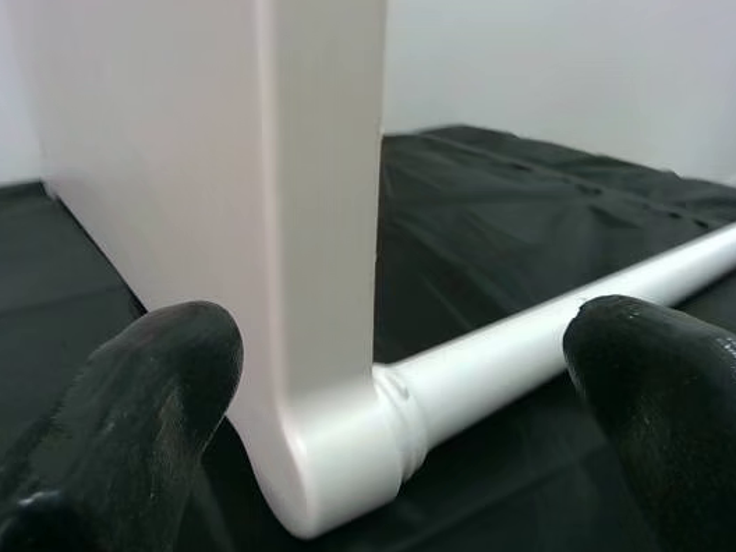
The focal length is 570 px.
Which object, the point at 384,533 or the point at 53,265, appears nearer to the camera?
the point at 384,533

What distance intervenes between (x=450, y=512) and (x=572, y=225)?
338 millimetres

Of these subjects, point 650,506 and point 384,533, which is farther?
point 384,533

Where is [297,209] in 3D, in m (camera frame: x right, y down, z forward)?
(-0.021, -0.019, 0.167)

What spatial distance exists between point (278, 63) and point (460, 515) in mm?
166

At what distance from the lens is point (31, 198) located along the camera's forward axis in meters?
0.552

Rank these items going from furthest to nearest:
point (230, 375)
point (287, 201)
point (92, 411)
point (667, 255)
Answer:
point (667, 255)
point (287, 201)
point (230, 375)
point (92, 411)

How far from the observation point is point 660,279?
1.114 feet

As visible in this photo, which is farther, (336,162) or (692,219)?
(692,219)

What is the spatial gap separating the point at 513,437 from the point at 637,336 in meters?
0.177

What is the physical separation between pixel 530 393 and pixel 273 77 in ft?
0.639

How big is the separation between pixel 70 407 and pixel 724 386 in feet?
0.248

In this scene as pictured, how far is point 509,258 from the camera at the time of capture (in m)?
0.419

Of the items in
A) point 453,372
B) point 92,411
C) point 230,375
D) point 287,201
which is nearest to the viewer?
point 92,411

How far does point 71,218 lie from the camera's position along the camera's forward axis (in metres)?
0.504

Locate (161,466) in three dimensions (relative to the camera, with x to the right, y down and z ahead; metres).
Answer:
(-0.025, 0.023, 0.067)

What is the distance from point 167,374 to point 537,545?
0.569 feet

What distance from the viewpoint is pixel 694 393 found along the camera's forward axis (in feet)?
0.230

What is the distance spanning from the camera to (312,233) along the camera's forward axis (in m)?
0.172

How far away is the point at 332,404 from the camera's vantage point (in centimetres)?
20.0

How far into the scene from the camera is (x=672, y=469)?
0.241ft

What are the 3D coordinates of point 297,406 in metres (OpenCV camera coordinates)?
(-0.024, 0.045, 0.194)

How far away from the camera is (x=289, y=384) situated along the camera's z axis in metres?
0.189
